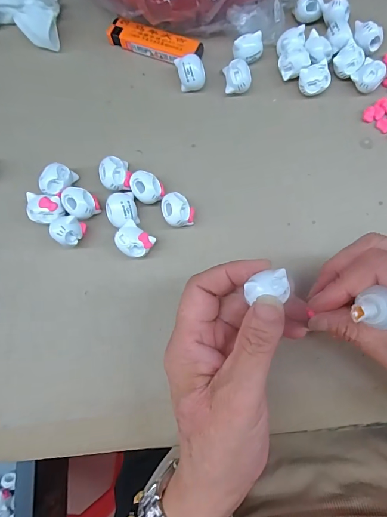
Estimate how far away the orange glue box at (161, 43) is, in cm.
29.2
